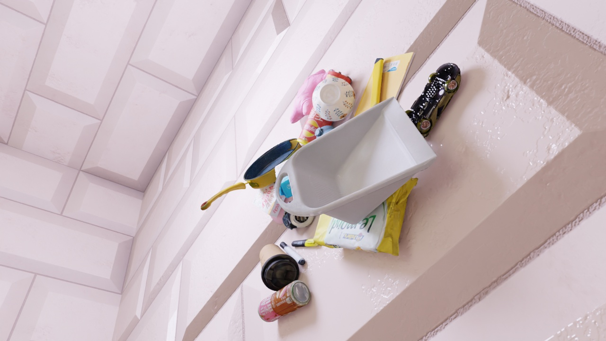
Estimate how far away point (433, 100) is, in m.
0.810
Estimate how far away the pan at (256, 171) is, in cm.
122.8
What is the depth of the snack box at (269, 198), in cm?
123.6
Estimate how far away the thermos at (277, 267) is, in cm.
107.8
